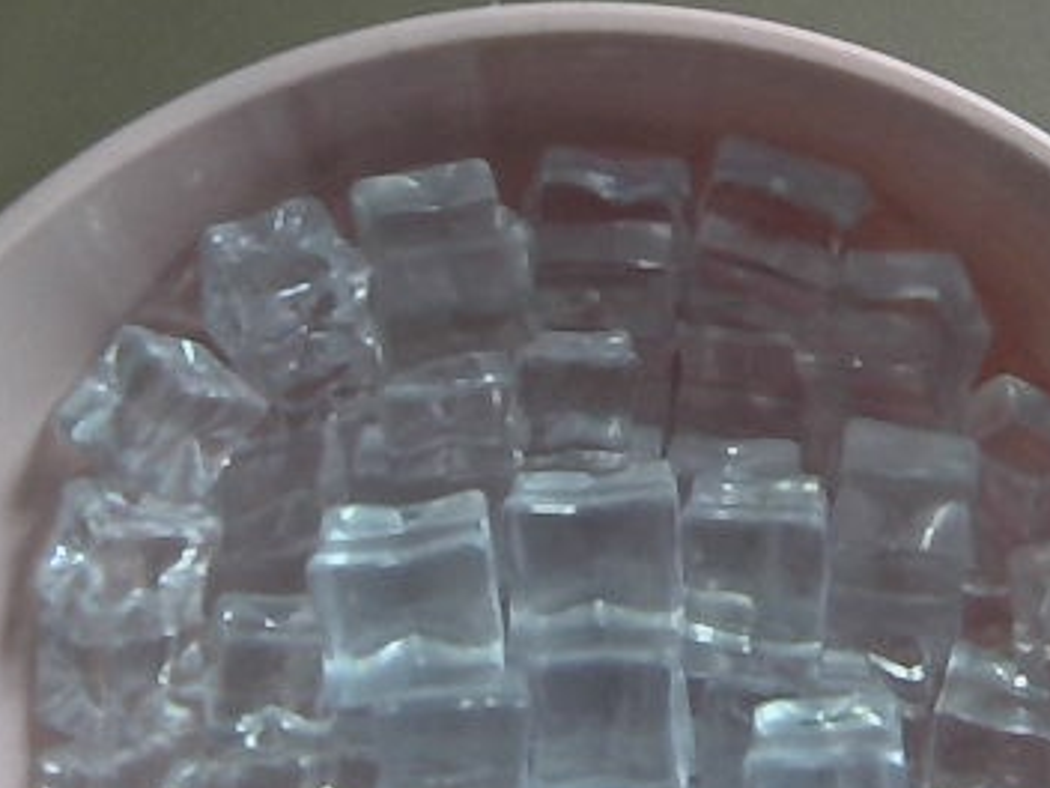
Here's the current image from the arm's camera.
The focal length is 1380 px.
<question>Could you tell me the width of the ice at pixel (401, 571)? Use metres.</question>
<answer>0.027m</answer>
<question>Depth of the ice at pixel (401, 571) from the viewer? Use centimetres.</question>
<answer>20.0cm</answer>
